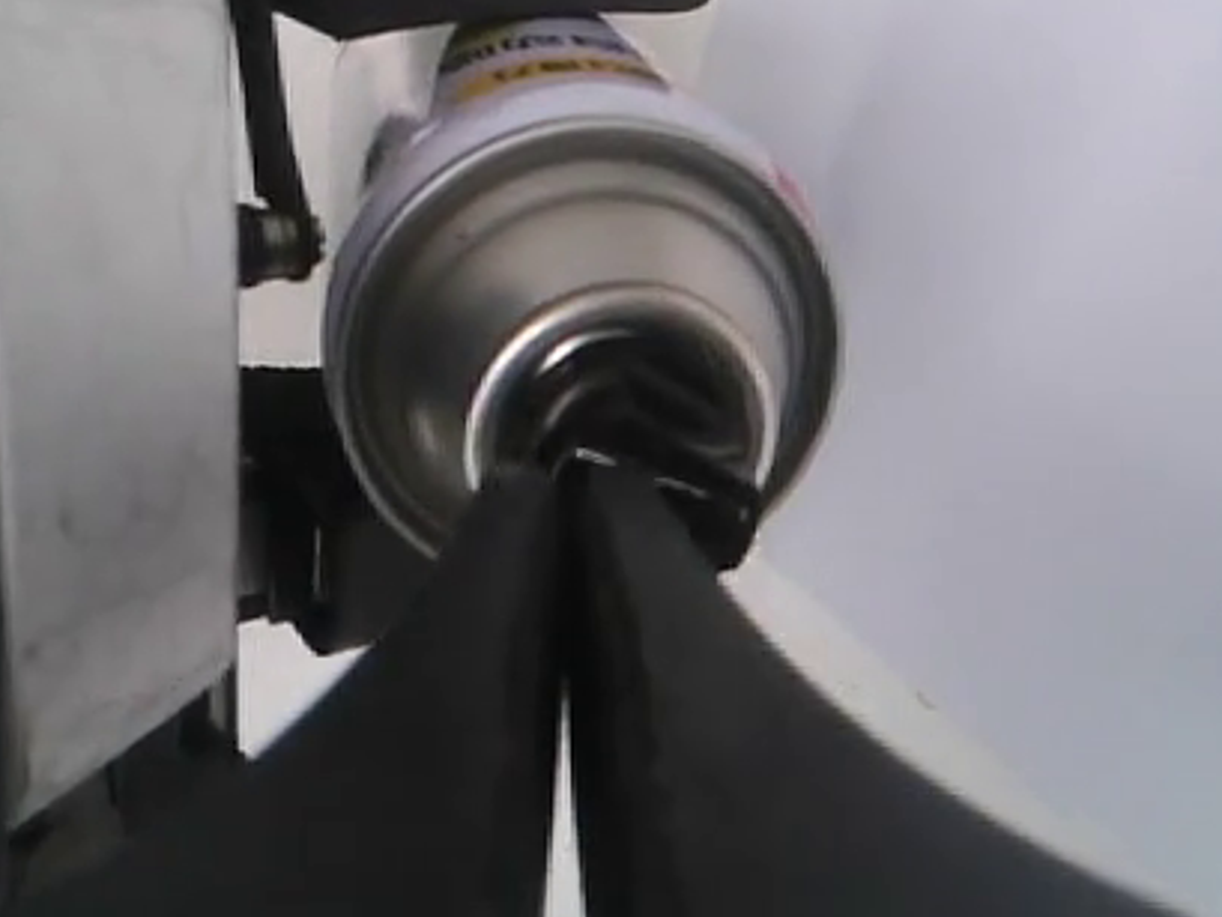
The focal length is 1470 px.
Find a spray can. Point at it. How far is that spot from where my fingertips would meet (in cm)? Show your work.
Where the fingertips would meet: at (563, 655), depth ≈ 12.0 cm
Spray can: at (563, 231), depth ≈ 16.4 cm
Ahead = object depth - fingertip depth = 16.4 - 12.0 = 4.4 cm
Right of the fingertips ≈ 0.1 cm
Down from the fingertips ≈ -3.5 cm
Straight-line distance = √(ahead² + right² + down²) = √(4.4² + 0.1² + (-3.5)²) = 5.6 cm
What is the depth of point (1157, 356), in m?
0.209
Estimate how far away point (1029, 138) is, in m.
0.228
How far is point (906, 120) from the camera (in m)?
0.250
